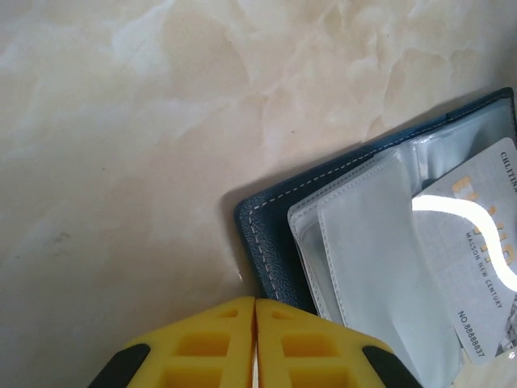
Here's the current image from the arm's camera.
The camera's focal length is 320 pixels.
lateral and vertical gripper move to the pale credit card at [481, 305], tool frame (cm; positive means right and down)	(10, 3)
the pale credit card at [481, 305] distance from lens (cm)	14
